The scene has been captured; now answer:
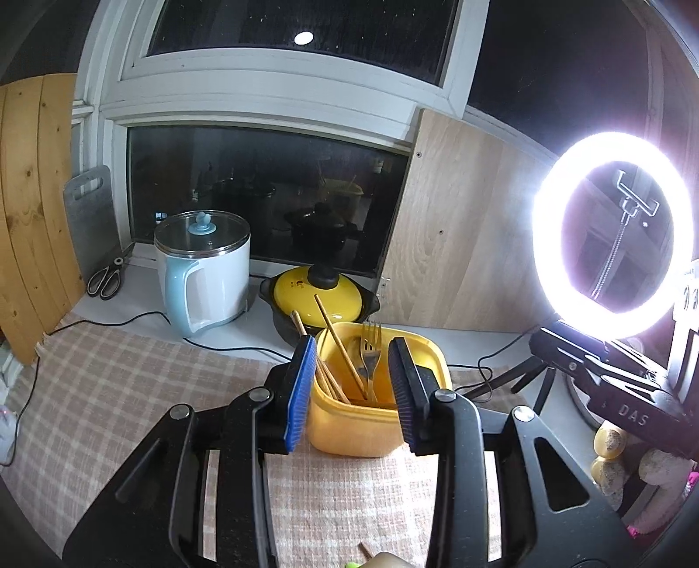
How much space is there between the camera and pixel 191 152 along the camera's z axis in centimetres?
43.2

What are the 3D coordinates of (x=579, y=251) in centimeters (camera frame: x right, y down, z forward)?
(27.3, -3.0, 23.5)

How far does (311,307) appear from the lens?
0.38 metres

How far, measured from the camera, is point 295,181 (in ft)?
1.63

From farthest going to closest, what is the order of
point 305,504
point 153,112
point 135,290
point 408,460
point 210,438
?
point 135,290
point 153,112
point 408,460
point 305,504
point 210,438

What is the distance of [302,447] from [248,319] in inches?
9.83

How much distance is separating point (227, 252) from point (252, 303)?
154 millimetres

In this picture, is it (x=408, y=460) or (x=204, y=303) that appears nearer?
(x=408, y=460)

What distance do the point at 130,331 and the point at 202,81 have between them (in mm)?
441

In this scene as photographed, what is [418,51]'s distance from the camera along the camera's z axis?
0.34 meters

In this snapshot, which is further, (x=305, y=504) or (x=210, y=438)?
(x=305, y=504)

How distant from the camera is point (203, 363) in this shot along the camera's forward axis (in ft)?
1.12

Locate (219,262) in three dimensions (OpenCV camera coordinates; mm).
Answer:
(-188, -20, 353)

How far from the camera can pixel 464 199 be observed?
43.9 centimetres

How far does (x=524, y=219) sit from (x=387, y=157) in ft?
1.02

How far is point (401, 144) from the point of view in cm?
43.2

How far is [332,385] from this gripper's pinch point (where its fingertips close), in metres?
0.14

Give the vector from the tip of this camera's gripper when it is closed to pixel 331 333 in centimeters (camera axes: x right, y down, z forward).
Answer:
(-2.0, 2.4, 14.6)

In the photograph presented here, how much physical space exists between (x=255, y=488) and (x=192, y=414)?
3.5 cm

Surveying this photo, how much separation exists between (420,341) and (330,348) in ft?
0.34

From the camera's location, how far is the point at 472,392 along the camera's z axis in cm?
37.9

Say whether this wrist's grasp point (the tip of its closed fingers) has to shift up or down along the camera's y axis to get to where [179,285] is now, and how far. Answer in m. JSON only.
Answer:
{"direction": "up", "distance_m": 0.024}

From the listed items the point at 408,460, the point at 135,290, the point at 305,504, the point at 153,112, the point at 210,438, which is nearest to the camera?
the point at 210,438

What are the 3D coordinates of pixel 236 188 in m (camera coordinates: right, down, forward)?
(-0.231, -0.179, 0.490)

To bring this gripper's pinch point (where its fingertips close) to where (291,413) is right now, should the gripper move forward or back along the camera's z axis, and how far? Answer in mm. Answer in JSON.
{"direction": "back", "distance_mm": 58}

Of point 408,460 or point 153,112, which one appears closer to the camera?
point 408,460

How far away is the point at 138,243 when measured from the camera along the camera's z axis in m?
0.50
